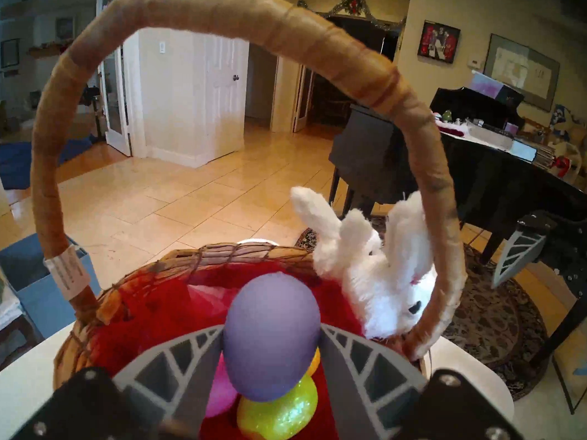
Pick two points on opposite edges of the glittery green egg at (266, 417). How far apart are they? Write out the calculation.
True size ≈ 4.2 cm
Opposite edges: (238, 428), (317, 399)
Size in pixels = sqrt((317 - 238)^2 + (428 - 399)^2) = 84 px
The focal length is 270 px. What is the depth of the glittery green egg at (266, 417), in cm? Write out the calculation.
Depth = focal length * true size / size in pixels = 270 * 4.2 / 84 = 13.5 cm
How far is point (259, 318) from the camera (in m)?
0.110
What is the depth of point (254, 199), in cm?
244.0
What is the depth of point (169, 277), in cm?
20.4
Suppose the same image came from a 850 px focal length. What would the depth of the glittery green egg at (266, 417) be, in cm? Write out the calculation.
Depth = focal length * true size / size in pixels = 850 * 4.2 / 84 = 42.5 cm
